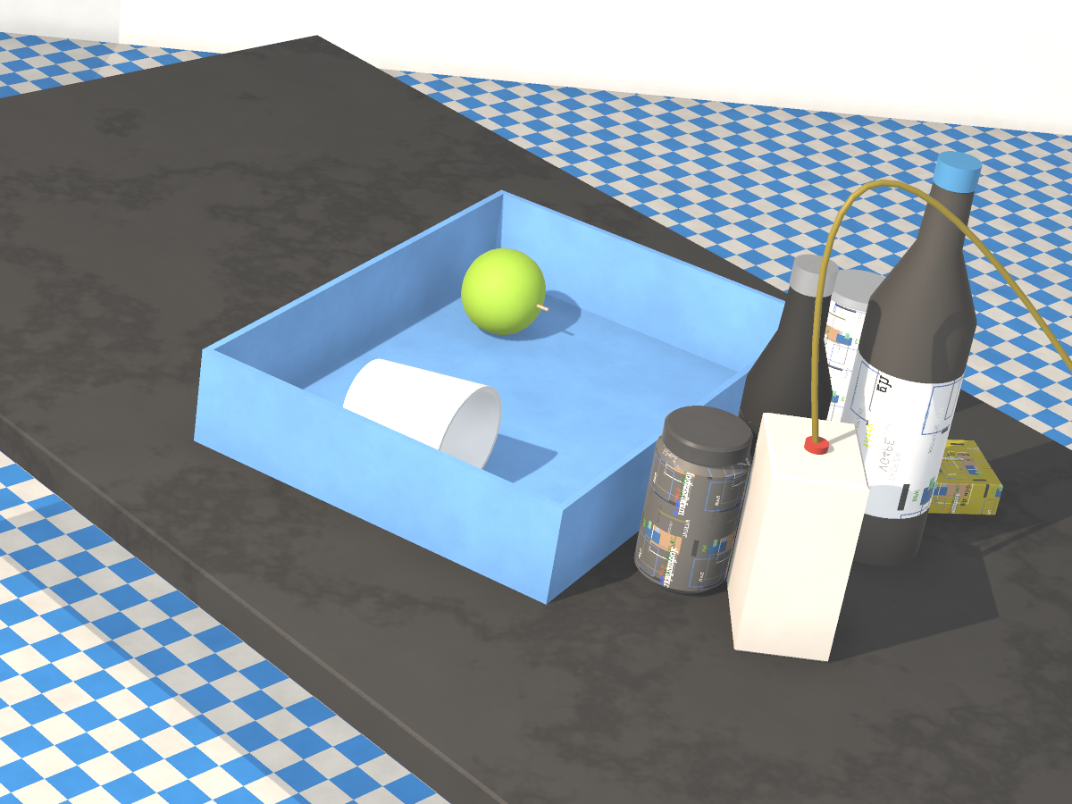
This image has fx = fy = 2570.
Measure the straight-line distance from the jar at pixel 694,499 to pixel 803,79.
Approximately 3.08 m.

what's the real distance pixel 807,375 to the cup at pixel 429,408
Approximately 0.26 m.

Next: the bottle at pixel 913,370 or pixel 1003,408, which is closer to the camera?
The bottle at pixel 913,370.

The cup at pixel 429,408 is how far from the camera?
Approximately 1.78 m.

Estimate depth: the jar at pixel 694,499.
Approximately 1.72 m.

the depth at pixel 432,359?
Approximately 2.00 m.

